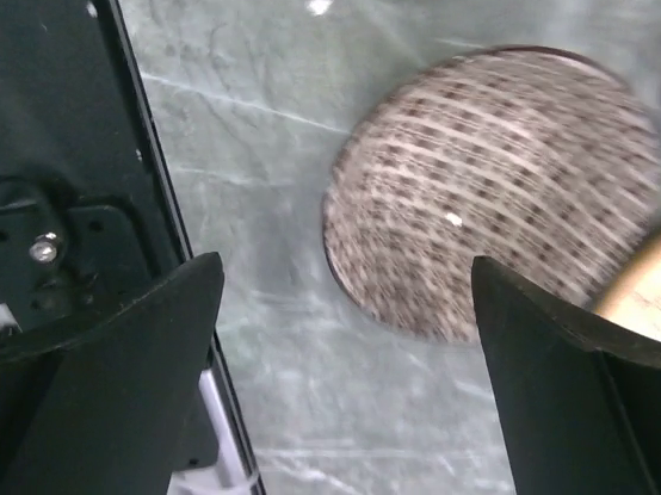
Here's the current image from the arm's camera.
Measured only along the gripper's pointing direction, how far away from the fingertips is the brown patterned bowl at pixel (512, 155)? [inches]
~2.5in.
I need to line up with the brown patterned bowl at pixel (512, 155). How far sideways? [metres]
0.069m to the right.
